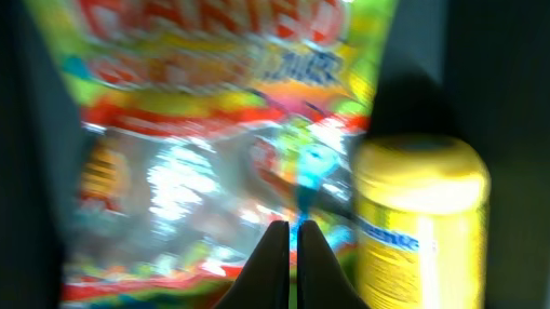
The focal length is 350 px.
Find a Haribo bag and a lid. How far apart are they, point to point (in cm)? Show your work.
Haribo bag: pixel (215, 35), depth ≈ 15.6 cm
Lid: pixel (421, 172), depth ≈ 14.7 cm
Gap in the image plane ≈ 10.6 cm
Depth gap = 15.6 − 14.7 = 0.9 cm
Distance = √(gap in the image plane² + depth gap²) = √(10.6² + 0.9²) = 10.6 cm
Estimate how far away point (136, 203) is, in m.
0.159
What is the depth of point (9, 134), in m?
0.141
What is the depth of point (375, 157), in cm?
15.7
